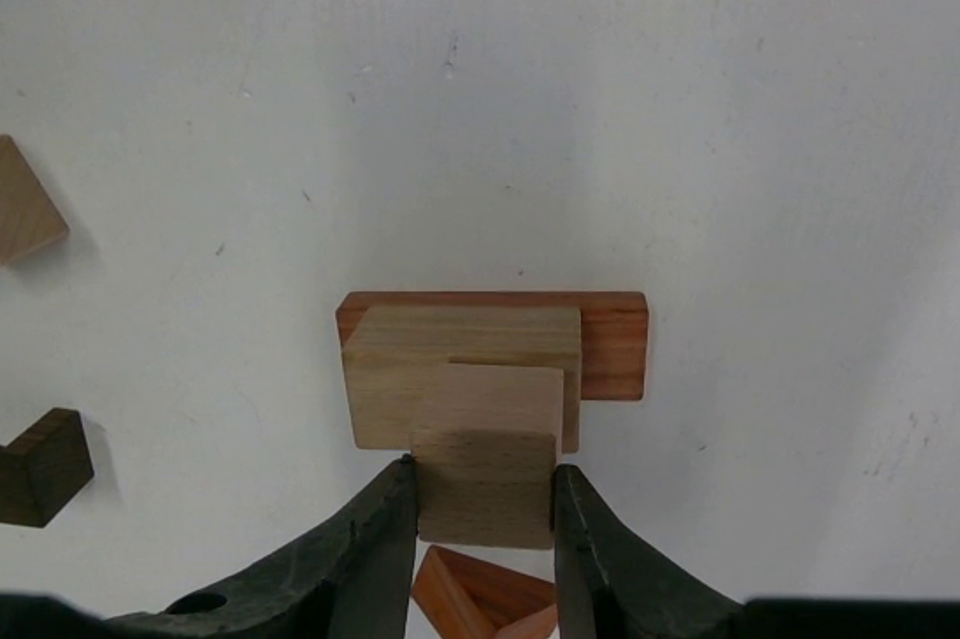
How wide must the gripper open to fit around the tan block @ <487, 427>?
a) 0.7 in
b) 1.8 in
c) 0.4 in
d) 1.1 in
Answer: d)
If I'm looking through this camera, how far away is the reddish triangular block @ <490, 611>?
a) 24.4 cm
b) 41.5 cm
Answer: a)
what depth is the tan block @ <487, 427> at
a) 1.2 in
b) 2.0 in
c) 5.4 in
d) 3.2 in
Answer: c)
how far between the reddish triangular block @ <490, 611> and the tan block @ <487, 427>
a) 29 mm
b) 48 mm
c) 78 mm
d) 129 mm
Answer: d)
